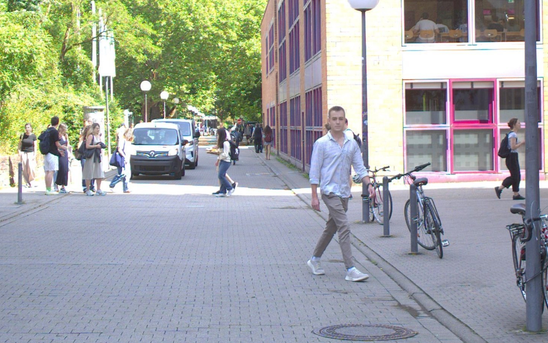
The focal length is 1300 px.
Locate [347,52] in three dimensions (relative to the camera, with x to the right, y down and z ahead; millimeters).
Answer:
(1933, -3128, 34168)

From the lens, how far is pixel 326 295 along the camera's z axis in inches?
501

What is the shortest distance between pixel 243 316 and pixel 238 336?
4.03 ft

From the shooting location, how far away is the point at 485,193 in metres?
30.2

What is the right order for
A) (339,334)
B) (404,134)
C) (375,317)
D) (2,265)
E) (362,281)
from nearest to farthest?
(339,334) → (375,317) → (362,281) → (2,265) → (404,134)

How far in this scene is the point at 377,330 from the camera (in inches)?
410

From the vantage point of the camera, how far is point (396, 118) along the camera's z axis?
34.3 metres

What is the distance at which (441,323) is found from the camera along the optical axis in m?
11.0

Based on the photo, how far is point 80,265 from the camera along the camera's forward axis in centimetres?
1512

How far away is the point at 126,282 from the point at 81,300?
4.98 feet

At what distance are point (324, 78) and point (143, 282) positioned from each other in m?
26.9

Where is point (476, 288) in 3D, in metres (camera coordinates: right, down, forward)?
(1.98, 1.13, 12.69)

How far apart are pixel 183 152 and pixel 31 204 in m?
13.9

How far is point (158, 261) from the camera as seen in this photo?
1581cm

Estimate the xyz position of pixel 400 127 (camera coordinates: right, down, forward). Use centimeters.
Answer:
(334, -116, 3426)

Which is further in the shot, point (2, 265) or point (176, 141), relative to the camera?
point (176, 141)

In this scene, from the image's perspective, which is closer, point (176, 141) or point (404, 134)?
point (404, 134)

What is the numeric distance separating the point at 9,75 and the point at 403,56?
1029 centimetres

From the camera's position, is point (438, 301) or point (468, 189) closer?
point (438, 301)

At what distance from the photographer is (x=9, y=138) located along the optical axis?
32.9 m

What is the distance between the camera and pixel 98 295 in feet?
40.9

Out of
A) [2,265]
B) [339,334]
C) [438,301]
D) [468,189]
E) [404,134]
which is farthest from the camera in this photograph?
[404,134]

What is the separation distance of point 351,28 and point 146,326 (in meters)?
24.5
